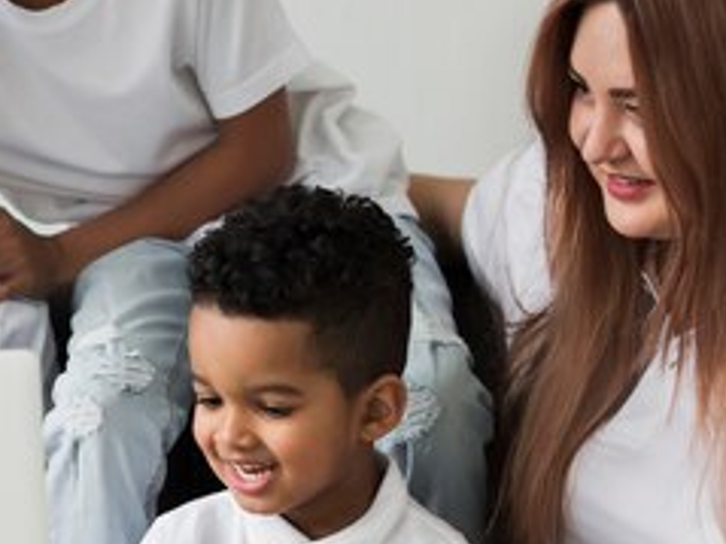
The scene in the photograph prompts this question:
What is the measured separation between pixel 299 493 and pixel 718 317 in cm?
38

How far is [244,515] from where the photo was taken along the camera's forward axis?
2076mm

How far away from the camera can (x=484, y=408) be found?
2.25 meters

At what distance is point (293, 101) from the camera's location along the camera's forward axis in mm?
2518

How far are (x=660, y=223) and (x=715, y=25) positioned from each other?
0.57 ft

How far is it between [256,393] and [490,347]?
0.45 metres

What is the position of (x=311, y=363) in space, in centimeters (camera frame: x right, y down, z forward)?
(-4, 7, 199)

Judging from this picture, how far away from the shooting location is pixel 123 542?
2.16 m

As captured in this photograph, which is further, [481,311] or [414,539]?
[481,311]

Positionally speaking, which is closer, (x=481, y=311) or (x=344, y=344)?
(x=344, y=344)

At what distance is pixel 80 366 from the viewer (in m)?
2.20

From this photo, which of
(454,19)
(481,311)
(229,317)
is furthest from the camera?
(454,19)

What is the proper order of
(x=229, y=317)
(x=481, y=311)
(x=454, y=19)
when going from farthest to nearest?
(x=454, y=19), (x=481, y=311), (x=229, y=317)

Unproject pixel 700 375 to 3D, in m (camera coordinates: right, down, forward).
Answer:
(0.28, 0.09, 2.10)

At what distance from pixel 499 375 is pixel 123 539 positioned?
41cm

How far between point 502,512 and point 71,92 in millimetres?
579

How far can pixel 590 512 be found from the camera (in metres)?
2.15

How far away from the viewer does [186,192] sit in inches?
93.1

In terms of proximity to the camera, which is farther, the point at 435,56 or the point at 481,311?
the point at 435,56

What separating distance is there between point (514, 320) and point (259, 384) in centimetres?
42

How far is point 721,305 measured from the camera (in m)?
2.07

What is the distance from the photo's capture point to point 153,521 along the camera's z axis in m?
2.22

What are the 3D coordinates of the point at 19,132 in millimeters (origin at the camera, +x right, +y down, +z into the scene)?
(-333, -136, 2367)
